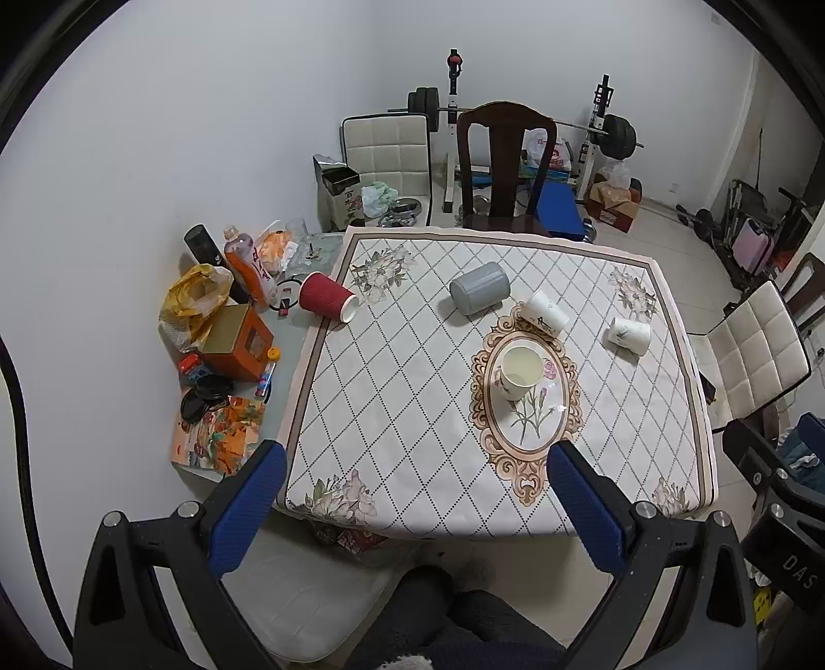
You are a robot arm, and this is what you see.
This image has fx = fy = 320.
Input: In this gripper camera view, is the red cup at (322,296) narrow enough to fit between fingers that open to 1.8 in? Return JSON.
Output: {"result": false}
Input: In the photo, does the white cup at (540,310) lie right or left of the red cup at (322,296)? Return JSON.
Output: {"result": "right"}
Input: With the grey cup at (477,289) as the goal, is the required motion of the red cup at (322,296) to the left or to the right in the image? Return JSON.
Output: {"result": "right"}
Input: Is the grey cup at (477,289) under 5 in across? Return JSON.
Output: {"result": true}
